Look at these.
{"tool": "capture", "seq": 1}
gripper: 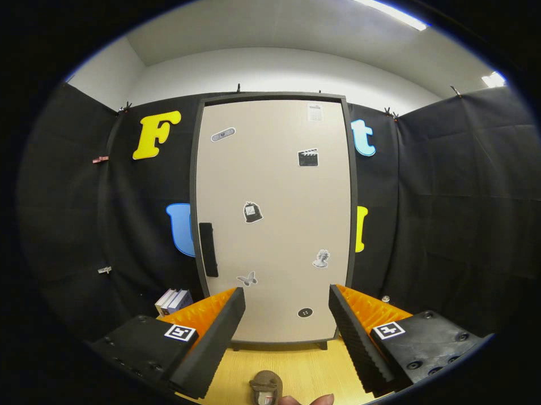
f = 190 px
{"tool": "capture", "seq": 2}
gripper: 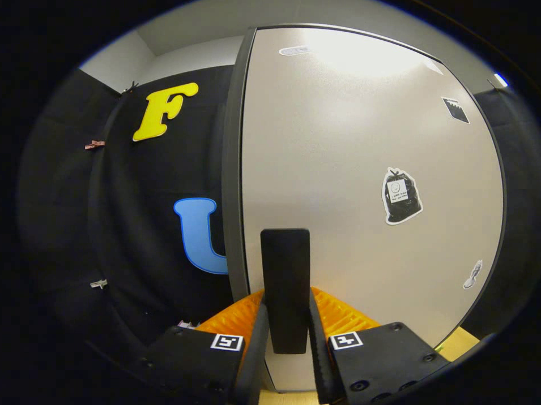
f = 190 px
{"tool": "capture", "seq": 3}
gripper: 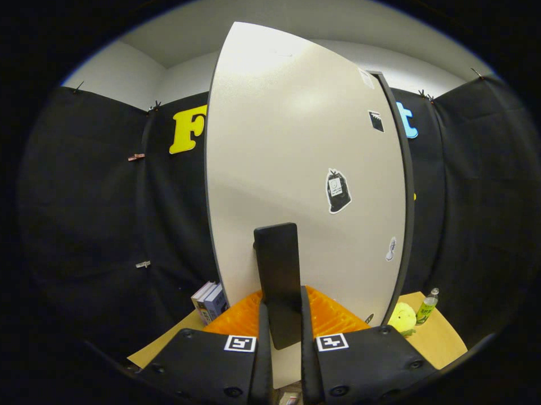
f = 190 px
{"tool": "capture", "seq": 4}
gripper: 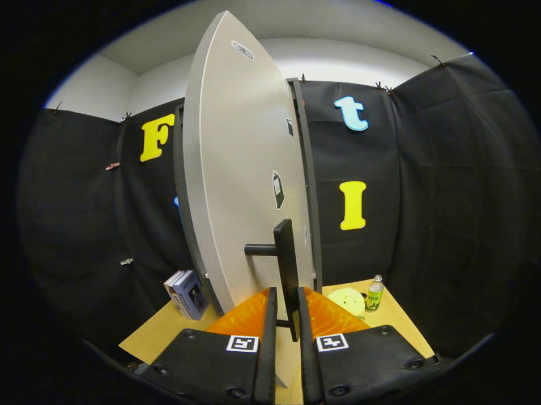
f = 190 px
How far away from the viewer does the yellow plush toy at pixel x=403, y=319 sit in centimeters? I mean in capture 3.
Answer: 33.1
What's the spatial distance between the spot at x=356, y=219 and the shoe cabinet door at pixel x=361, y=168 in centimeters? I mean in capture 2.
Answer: 4.7
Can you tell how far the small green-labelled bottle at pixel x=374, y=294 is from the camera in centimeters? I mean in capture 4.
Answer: 45.2
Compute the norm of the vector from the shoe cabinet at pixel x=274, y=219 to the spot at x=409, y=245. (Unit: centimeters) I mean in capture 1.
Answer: 94.8
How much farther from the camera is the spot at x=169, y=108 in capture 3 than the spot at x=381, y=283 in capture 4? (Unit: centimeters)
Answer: 43.6
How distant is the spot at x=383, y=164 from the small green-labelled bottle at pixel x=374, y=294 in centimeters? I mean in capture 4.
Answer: 77.0
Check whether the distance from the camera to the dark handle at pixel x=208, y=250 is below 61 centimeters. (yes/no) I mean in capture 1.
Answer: Yes
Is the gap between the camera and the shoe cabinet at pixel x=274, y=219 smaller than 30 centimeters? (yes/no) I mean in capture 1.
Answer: No
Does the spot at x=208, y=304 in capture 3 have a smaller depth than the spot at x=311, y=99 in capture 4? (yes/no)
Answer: Yes
